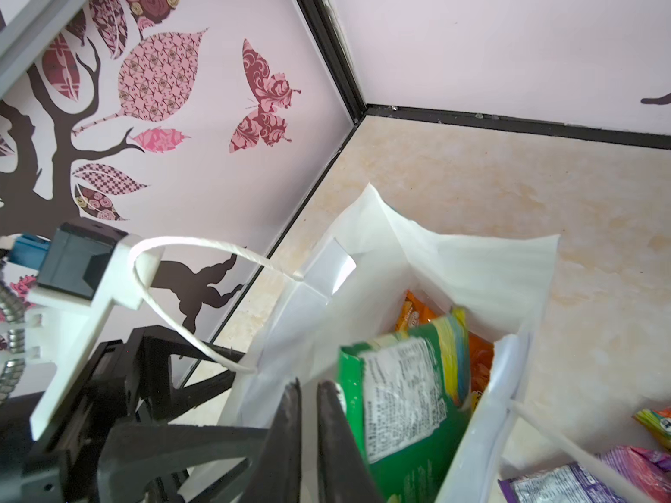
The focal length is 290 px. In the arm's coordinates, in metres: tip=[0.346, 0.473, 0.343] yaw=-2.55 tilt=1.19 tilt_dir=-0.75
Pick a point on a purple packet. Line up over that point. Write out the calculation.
Purple packet: at (567, 484)
Going straight down, the gripper lands at: (447, 446)
Gap right in the image ≈ 0.091 m
Gap up in the image ≈ -0.029 m
Image right, in the arm's axes = (cos(yaw), sin(yaw)) = (cos(-2.55), sin(-2.55)) = (-0.830, -0.558)
Image up, in the arm's axes = (-sin(yaw), cos(yaw)) = (0.558, -0.830)
Move = gap right × image right + gap up × image up = 0.091 × (-0.830, -0.558) + (-0.029) × (0.558, -0.830) = (-0.092, -0.027) m
New position = tip + move = (0.346, 0.473) + (-0.092, -0.027) = (0.254, 0.446) m
Distance to move = √((-0.092)² + (-0.027)²) = 0.096 m
Lined up before the move (within 0.02 m)? 0.096 ≥ 0.02, so no
